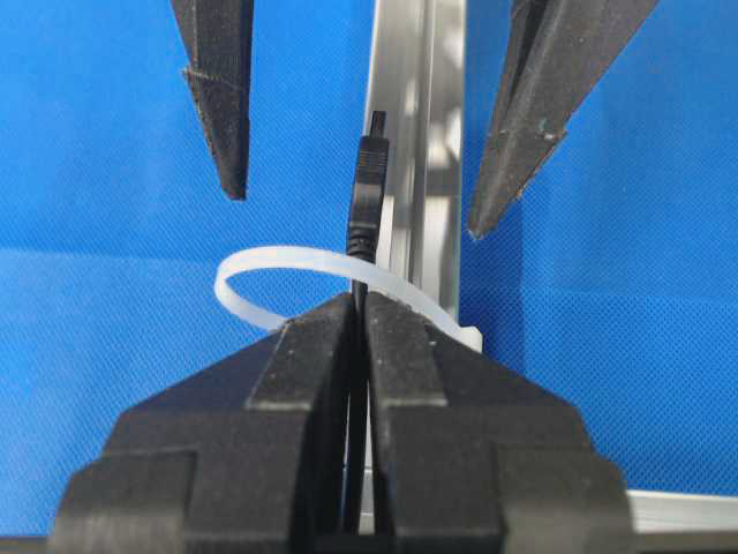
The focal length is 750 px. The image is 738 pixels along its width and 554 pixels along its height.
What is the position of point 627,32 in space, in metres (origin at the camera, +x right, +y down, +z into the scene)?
(0.038, -0.036, 0.107)

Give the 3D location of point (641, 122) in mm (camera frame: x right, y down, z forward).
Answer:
(95, -56, 256)

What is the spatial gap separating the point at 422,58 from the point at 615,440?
0.422 ft

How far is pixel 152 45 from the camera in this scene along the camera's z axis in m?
0.27

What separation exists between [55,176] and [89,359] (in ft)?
0.22

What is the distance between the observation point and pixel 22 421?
21.2 centimetres

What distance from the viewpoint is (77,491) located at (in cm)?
7.2

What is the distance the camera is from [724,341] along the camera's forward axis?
0.729 feet

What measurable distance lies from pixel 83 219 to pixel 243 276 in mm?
57

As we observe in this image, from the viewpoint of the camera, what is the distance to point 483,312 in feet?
0.74

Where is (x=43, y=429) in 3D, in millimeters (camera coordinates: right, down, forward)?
(-91, 40, 211)

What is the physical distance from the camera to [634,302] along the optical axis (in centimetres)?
22.8

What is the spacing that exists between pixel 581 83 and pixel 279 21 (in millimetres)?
187

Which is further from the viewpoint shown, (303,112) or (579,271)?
(303,112)

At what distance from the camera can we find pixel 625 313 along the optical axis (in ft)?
0.74

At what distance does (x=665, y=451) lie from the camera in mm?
208

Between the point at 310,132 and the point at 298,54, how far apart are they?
34 millimetres

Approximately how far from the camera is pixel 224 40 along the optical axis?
0.12 m

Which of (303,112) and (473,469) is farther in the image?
(303,112)

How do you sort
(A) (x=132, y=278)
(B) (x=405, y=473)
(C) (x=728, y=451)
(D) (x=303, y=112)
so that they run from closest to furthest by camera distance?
(B) (x=405, y=473) → (C) (x=728, y=451) → (A) (x=132, y=278) → (D) (x=303, y=112)

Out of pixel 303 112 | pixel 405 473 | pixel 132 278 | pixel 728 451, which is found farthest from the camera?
pixel 303 112

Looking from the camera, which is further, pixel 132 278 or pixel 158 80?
pixel 158 80

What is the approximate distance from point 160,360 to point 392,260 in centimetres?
7.5
